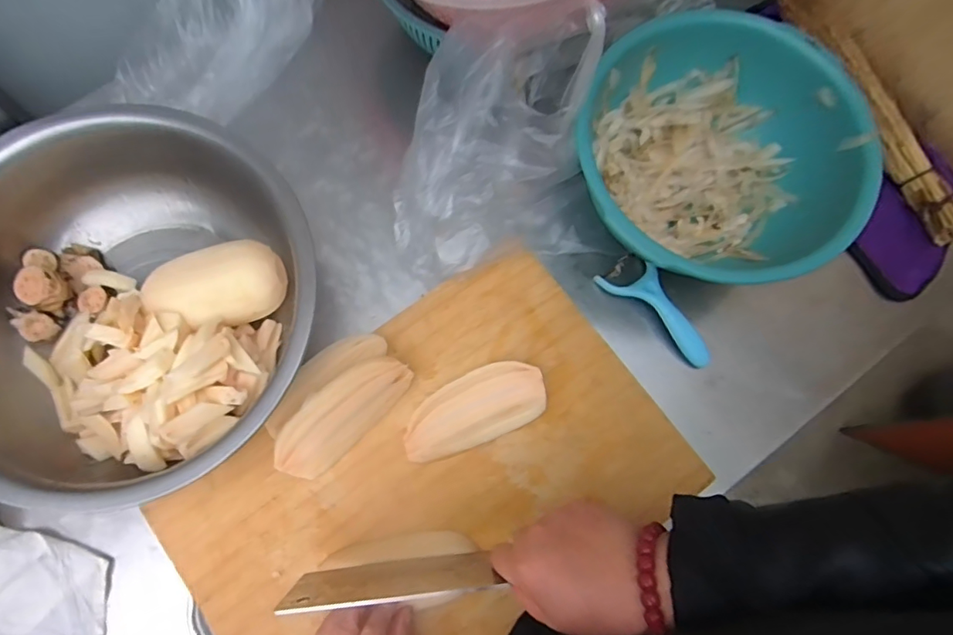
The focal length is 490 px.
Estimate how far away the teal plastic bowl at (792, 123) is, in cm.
51.2
